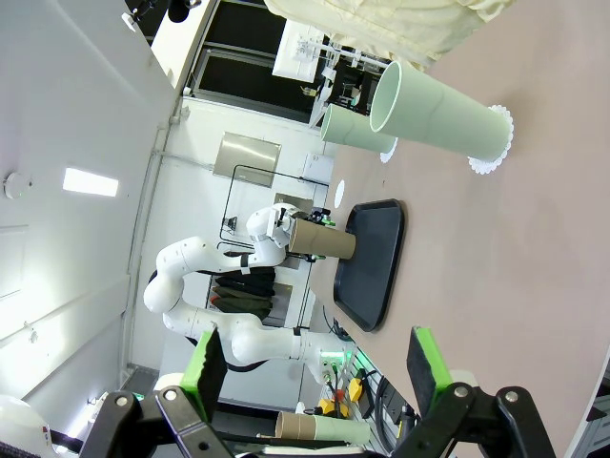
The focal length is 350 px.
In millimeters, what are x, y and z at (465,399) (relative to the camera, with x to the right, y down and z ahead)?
(49, 49, 91)

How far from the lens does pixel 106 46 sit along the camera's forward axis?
6.720 ft

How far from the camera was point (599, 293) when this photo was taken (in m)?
0.207

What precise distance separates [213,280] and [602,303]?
4.328 meters

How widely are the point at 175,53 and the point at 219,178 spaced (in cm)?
175.6

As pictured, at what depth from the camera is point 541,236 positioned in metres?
0.290

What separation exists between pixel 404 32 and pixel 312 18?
0.265 m

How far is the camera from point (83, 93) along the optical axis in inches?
78.73

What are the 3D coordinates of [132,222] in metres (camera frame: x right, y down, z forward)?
(-2.115, -0.221, 3.816)

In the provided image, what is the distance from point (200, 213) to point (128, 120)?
1697mm

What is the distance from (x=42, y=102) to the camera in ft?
5.131

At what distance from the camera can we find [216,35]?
4.209 m

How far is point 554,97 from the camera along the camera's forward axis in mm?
282

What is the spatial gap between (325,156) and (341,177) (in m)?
3.527

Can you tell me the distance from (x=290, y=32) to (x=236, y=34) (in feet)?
5.874

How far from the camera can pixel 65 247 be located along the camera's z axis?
90.64 inches

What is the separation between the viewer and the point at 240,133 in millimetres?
4391

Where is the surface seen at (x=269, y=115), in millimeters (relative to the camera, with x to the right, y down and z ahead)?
(-516, -1685, 4432)

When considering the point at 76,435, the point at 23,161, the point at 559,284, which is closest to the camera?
the point at 559,284

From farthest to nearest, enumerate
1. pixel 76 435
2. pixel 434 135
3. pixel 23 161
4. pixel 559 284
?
1. pixel 76 435
2. pixel 23 161
3. pixel 434 135
4. pixel 559 284

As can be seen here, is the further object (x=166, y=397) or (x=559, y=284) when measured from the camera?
(x=559, y=284)

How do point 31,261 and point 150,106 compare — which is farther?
point 150,106
